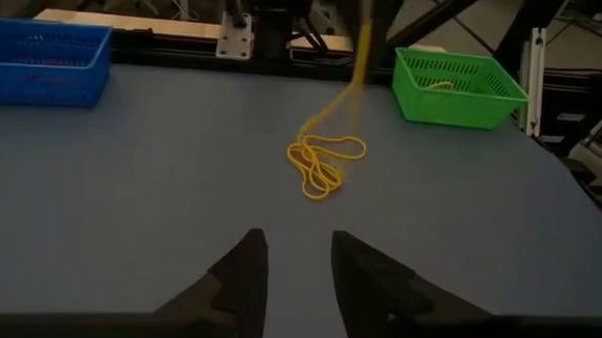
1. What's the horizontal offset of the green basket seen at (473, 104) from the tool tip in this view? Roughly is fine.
right 25 centimeters
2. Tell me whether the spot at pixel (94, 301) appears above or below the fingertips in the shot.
below
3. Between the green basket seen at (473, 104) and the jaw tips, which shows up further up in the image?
the green basket seen at (473, 104)
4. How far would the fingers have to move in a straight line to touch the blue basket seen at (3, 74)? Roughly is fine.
40 centimeters
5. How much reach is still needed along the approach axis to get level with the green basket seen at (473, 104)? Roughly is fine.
34 centimeters
